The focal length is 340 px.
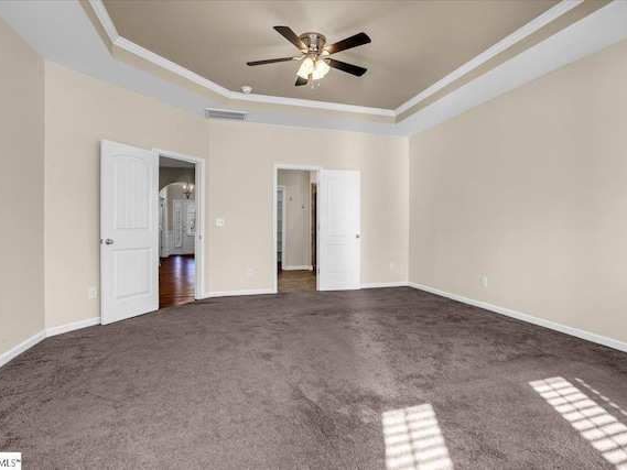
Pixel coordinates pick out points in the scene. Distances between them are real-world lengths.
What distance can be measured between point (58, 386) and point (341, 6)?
369cm

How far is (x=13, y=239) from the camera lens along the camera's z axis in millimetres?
2899

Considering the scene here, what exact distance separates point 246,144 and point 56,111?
2484 millimetres

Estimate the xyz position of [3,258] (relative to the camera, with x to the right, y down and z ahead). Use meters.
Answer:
(-2.51, 0.19, 2.77)

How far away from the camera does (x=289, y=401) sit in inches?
83.4

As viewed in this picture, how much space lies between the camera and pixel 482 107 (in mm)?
4492

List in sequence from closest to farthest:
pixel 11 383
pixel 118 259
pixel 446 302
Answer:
pixel 11 383 < pixel 118 259 < pixel 446 302

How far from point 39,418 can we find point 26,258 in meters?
1.76

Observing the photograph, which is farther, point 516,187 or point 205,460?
point 516,187

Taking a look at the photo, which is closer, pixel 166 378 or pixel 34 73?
pixel 166 378

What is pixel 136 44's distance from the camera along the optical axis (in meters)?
3.53

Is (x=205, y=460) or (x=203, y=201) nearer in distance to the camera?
(x=205, y=460)

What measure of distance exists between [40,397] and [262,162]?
4.10m

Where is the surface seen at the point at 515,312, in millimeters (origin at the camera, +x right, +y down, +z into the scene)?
(2443, 933, 4012)

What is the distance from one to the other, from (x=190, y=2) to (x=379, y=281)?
482cm

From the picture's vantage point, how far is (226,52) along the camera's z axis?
12.2 ft

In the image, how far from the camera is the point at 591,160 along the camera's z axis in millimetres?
3201

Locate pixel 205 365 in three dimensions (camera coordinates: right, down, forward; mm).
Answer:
(-854, 1041, 2681)

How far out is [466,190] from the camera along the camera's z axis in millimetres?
4794

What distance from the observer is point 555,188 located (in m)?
3.53

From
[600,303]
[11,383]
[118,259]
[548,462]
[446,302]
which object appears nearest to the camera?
[548,462]

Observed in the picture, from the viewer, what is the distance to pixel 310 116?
17.0 feet

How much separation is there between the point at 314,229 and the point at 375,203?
9.57 feet
